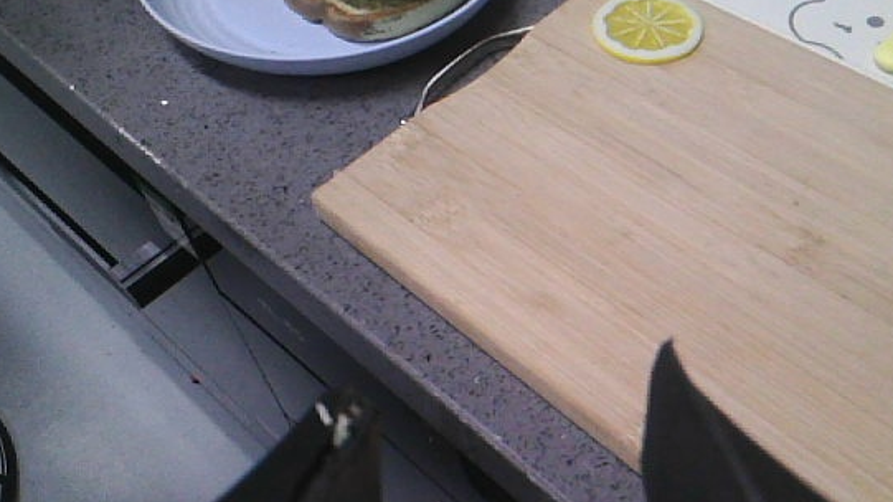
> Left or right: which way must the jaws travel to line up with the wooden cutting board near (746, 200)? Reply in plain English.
The lateral correction needed for the wooden cutting board near (746, 200) is to the right.
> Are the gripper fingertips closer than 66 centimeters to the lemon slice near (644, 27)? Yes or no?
yes
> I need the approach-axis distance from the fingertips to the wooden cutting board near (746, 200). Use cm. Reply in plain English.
Projected onto the approach axis, the distance from the fingertips to the wooden cutting board near (746, 200) comes to 24.9 centimeters.
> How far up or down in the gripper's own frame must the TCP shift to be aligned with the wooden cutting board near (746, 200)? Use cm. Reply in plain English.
The up/down move of the end effector in its own frame that lines it up with the wooden cutting board near (746, 200) is 5.0 centimeters down.
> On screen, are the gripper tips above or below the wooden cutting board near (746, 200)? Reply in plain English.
In the photo, the gripper tips are below the wooden cutting board near (746, 200).
